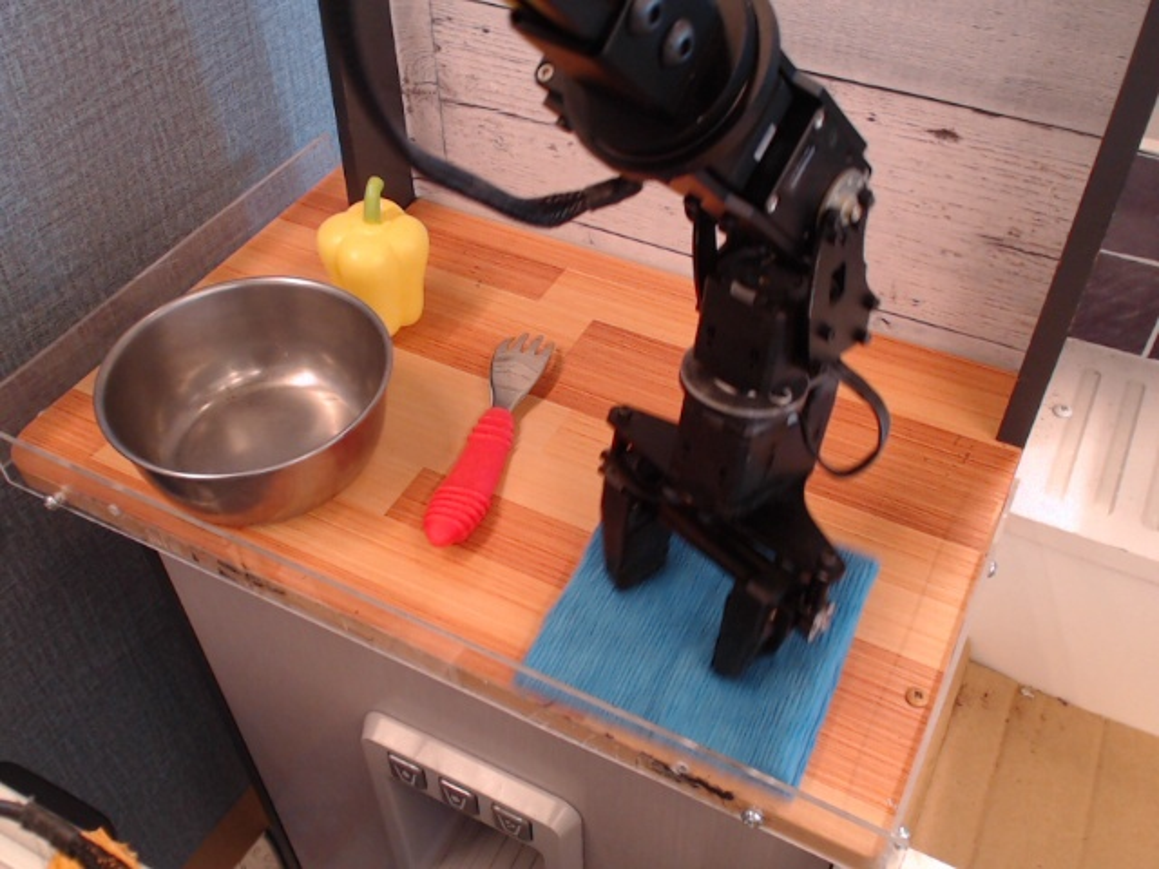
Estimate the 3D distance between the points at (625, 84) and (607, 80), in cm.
0.9
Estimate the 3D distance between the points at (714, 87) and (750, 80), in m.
0.008
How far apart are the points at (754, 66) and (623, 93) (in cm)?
2.8
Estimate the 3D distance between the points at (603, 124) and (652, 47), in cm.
3.1
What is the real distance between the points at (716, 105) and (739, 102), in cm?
0.6
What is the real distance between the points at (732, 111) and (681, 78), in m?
0.014
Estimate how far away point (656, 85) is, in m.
0.216
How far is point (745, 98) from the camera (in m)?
0.228
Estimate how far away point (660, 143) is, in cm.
23.2
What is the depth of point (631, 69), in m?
0.207
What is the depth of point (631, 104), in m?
0.229
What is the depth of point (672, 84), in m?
0.219
